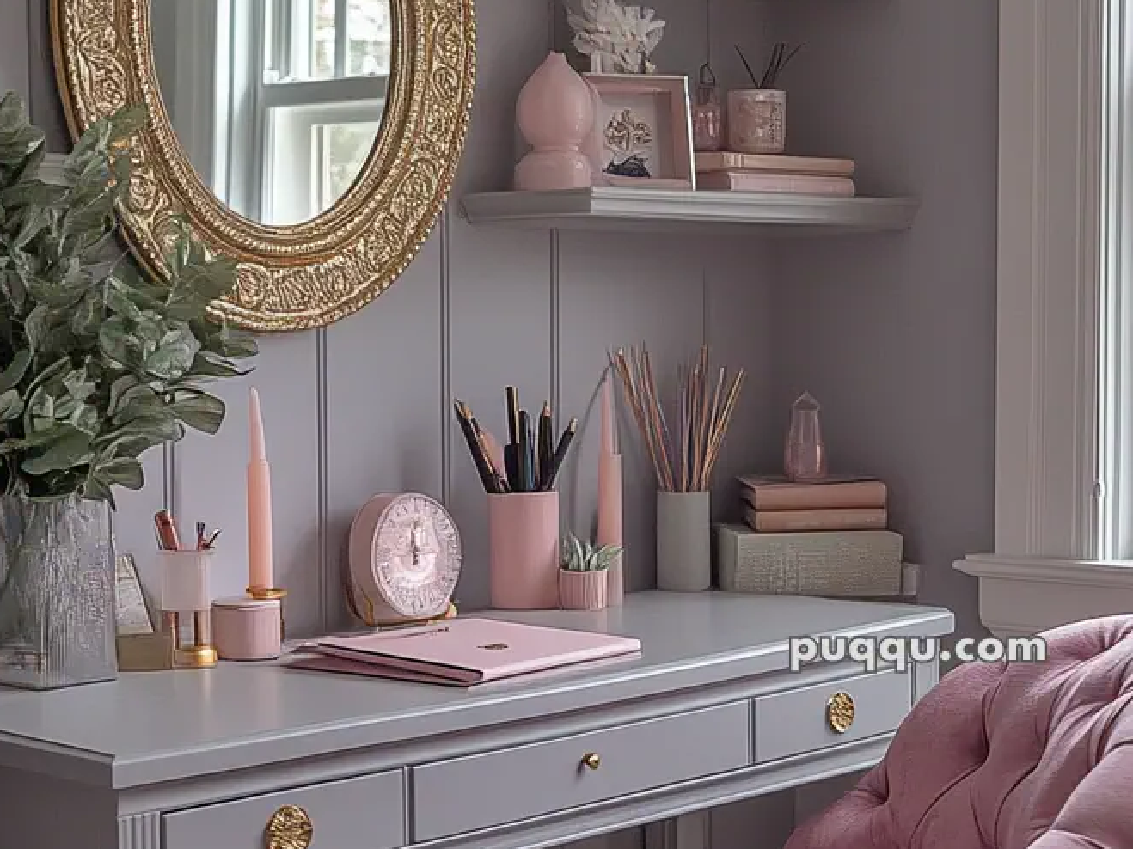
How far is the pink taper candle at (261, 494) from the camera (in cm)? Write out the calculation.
Edge pixels: (257, 392), (257, 599)
Actual size ≈ 23.6 cm
Size in pixels = 599 − 392 = 207 px
Focal length ≈ 2240 px
Distance from the camera = focal length × actual size / size in pixels = 2240 × 23.6 / 207 = 255.4 cm
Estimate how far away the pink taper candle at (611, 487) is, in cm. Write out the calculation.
Edge pixels: (610, 370), (610, 605)
Actual size ≈ 30.8 cm
Size in pixels = 605 − 370 = 235 px
Distance from the camera = focal length × actual size / size in pixels = 2240 × 30.8 / 235 = 293.6 cm
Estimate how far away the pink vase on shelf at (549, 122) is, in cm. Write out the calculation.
Edge pixels: (553, 51), (549, 193)
Actual size ≈ 18.2 cm
Size in pixels = √((553 − 549)² + (193 − 51)²) = 142 px
Distance from the camera = focal length × actual size / size in pixels = 2240 × 18.2 / 142 = 287.1 cm
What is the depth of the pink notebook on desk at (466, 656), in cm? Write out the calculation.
Edge pixels: (290, 660), (640, 645)
Actual size ≈ 38.1 cm
Size in pixels = √((640 − 290)² + (660 − 645)²) = 350 px
Distance from the camera = focal length × actual size / size in pixels = 2240 × 38.1 / 350 = 243.8 cm
